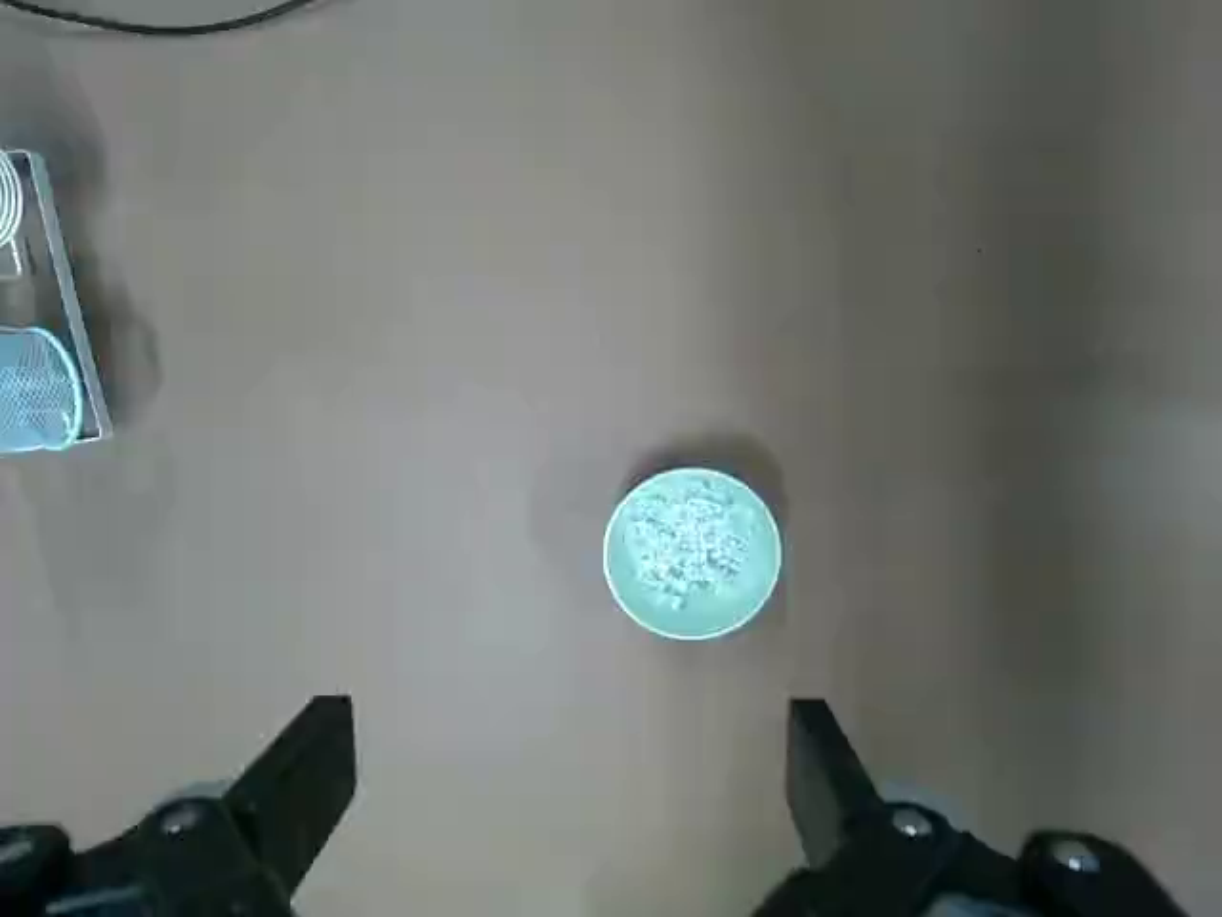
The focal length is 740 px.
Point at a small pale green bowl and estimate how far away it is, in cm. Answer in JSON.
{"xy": [711, 612], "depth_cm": 59.2}
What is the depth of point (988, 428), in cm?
59.1
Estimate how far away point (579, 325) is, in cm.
59.2
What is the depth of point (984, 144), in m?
0.56
